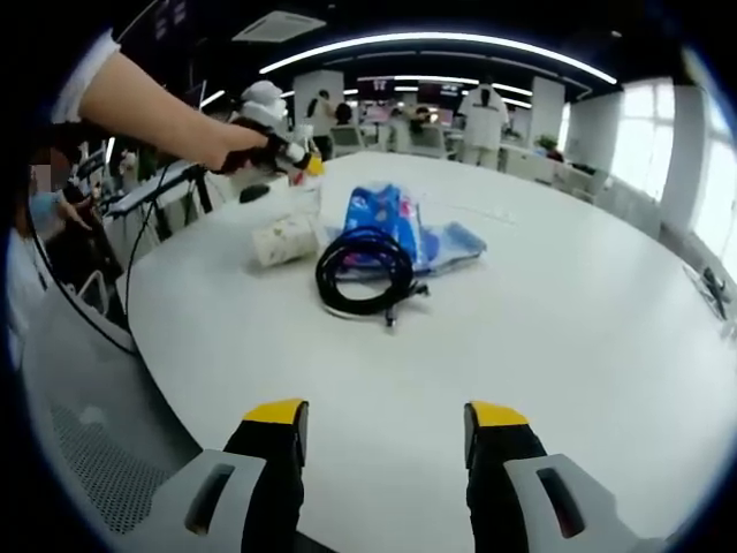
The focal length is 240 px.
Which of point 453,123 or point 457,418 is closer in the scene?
point 457,418

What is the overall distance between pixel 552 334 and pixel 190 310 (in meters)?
0.45

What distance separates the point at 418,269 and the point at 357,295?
0.268 feet

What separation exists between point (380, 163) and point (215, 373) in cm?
89.2

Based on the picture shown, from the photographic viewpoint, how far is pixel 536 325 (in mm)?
238

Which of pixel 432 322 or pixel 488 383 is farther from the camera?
pixel 432 322

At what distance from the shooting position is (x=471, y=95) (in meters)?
1.86

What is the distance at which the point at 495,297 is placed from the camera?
0.898ft

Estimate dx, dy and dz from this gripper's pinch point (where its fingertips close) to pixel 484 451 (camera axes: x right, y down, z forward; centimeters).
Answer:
(2.4, 0.0, -6.4)

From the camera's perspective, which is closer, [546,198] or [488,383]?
[488,383]

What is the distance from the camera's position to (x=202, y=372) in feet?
0.61

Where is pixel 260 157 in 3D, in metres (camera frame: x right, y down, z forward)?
(-0.181, -0.197, 0.297)

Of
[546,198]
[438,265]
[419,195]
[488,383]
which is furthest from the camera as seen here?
[546,198]

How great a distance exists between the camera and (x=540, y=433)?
0.14 meters

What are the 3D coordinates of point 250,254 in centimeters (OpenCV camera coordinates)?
(-20.9, -5.4, 35.0)

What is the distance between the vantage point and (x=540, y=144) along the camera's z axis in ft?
8.03

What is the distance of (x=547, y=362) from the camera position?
198 mm

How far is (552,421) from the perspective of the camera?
151 millimetres

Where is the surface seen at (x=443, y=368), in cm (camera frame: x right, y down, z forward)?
(5.6, 7.1, 20.4)

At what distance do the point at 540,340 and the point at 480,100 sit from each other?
2.71 metres

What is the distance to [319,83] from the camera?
3.80m

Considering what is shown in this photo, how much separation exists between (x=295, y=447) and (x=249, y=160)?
36.9 cm

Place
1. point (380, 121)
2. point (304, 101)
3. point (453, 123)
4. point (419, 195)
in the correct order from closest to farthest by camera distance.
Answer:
point (419, 195), point (453, 123), point (380, 121), point (304, 101)

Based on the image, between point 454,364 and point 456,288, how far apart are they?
4.31 inches

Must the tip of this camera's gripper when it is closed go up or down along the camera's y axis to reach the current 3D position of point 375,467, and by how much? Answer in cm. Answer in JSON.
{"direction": "down", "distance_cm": 7.1}

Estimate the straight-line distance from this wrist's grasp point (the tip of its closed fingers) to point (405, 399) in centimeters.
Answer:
6.5

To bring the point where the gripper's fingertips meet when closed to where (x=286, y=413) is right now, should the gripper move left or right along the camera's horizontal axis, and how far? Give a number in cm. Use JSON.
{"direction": "left", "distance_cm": 5.1}
